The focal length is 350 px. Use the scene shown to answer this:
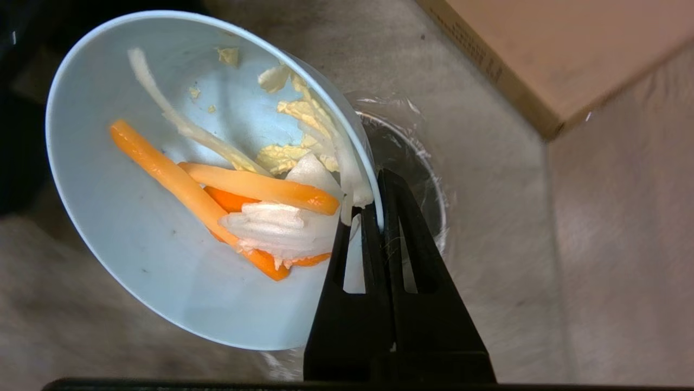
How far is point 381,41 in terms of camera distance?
0.310 m

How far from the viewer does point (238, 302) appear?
154 millimetres

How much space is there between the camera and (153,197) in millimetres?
156

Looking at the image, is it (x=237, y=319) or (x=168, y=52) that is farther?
(x=237, y=319)

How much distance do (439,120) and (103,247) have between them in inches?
10.08

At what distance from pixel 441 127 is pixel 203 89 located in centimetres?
21.6

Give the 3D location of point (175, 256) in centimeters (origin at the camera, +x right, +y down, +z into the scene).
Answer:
(-7.9, 2.7, 15.8)

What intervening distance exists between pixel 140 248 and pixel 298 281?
70 millimetres

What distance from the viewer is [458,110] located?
0.985 ft

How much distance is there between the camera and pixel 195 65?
0.128 meters

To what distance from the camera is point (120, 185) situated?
0.145 m

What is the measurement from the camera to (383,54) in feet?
1.011

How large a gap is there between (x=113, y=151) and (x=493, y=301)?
286mm

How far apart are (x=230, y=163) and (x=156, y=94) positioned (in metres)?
0.037

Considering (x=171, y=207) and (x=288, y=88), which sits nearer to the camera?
(x=288, y=88)

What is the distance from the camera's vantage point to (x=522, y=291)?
0.286 metres

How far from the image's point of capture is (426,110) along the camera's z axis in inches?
11.94

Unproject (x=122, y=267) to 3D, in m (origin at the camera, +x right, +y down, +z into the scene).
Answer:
(-0.094, 0.029, 0.142)

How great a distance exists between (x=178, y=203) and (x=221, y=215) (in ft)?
0.105

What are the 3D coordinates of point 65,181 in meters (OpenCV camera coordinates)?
(-0.105, -0.005, 0.128)
